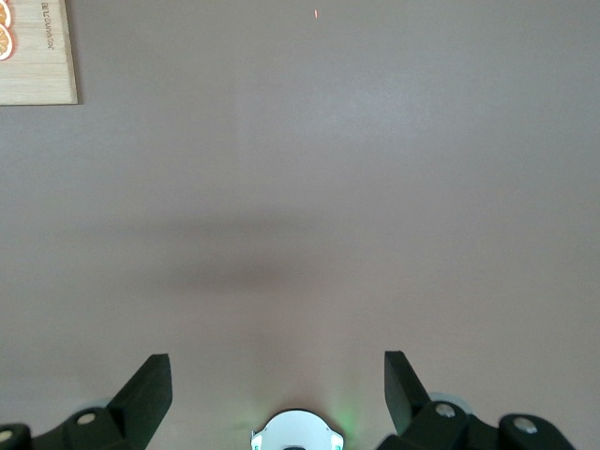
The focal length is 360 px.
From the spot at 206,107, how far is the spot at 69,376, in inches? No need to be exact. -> About 24 in
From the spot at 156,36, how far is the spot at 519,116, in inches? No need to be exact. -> About 25 in
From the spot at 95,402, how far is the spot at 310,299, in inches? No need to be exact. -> About 20 in
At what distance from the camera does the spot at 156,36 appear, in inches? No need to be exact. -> About 24 in
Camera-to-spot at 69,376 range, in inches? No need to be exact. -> About 29 in
